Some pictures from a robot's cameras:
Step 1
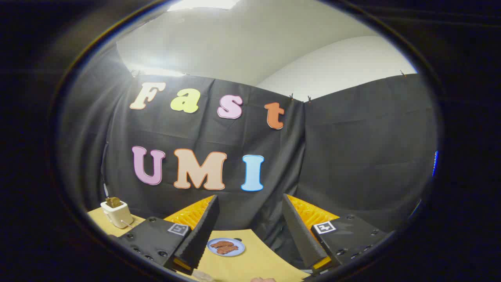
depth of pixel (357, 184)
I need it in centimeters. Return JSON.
{"answer_cm": 51.8}
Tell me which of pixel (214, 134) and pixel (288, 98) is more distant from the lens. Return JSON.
{"answer": "pixel (288, 98)"}
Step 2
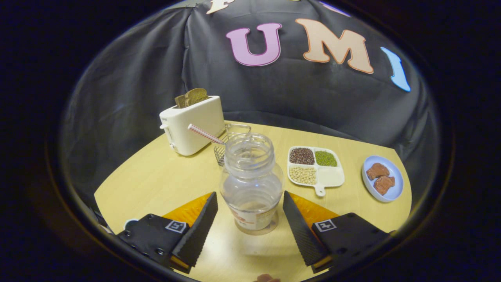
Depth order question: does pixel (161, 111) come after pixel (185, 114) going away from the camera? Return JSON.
{"answer": true}
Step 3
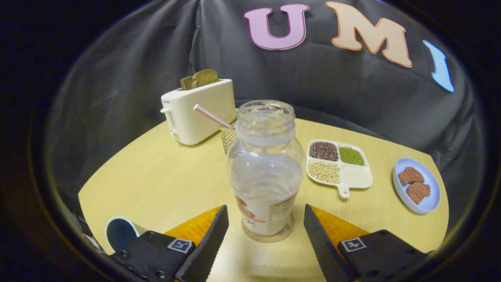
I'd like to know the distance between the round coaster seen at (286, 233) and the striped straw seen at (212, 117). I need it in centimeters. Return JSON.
{"answer_cm": 24.3}
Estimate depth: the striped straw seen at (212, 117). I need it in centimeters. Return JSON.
{"answer_cm": 24.9}
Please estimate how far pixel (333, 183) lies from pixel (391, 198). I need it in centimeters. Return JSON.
{"answer_cm": 14.8}
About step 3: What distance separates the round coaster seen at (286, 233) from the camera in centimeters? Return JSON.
{"answer_cm": 17.2}
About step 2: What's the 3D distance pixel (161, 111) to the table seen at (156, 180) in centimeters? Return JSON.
{"answer_cm": 69.0}
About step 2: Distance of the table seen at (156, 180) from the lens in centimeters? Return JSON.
{"answer_cm": 29.1}
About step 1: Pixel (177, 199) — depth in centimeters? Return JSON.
{"answer_cm": 72.0}
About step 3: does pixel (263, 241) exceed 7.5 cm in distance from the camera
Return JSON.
{"answer": true}
